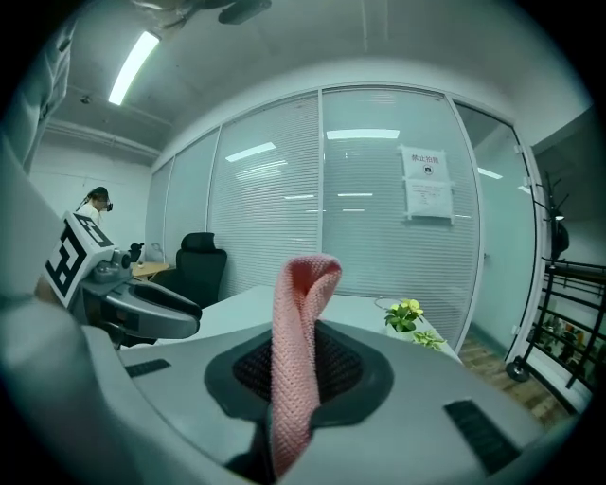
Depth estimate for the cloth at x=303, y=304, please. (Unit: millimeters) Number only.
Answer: 96
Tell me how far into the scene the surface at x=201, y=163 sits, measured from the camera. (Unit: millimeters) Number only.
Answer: 1223
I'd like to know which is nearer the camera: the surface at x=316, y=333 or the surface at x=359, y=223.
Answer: surface at x=316, y=333
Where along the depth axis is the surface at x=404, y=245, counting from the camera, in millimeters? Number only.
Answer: 729
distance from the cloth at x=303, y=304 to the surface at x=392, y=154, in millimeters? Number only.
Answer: 1035
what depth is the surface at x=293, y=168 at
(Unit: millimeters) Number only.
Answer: 917
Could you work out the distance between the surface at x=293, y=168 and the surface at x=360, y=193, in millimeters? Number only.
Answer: 484
